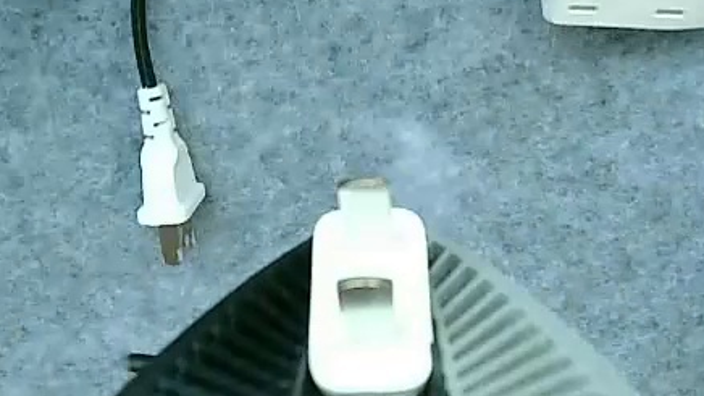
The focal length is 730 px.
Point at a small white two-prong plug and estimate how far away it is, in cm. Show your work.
Location: (173, 193)
Opposite edges: (171, 104), (171, 262)
Size in pixels = 262 - 104 = 158 px
Physical size ≈ 4.6 cm
Depth = focal length · physical size / size in pixels = 730 · 4.6 / 158 = 21.3 cm
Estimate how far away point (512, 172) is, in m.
0.217
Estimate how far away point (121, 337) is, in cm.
24.8
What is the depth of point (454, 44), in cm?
20.0
